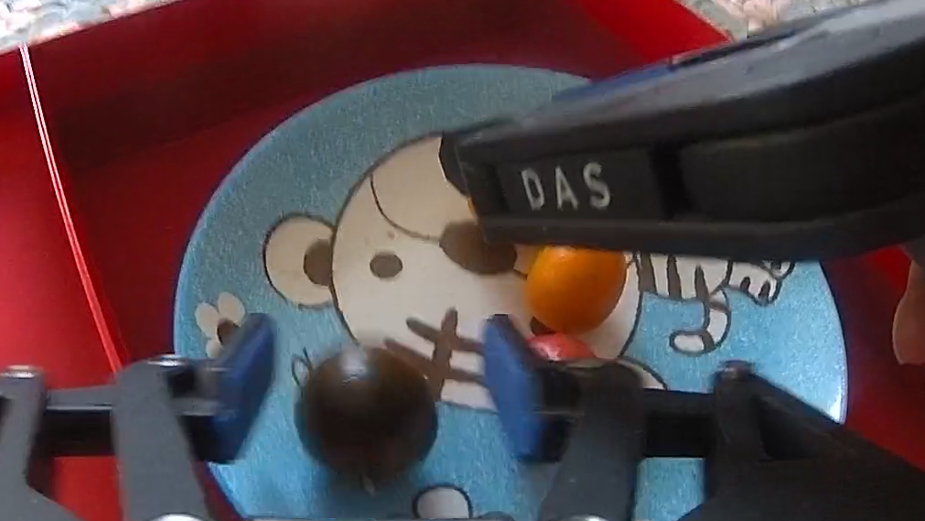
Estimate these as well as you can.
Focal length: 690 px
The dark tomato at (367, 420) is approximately 0.03 m in width.
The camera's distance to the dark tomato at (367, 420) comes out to 0.13 m.
